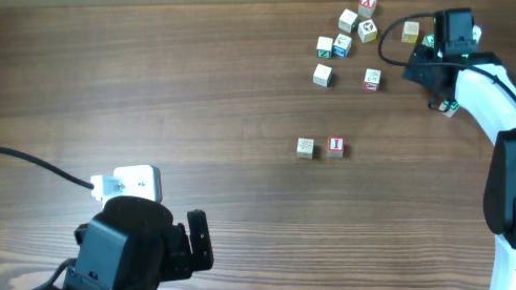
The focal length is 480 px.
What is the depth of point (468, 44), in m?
0.750
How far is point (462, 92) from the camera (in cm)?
68.4
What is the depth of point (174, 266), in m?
0.524
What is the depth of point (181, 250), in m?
0.518
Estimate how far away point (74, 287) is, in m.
0.397
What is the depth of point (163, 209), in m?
0.427
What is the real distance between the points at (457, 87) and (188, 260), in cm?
44.9
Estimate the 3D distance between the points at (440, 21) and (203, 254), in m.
0.526
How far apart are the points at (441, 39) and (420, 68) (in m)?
0.112
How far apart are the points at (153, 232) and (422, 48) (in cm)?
67.1
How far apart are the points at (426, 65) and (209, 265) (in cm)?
56.2
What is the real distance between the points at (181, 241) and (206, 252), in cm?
3.9
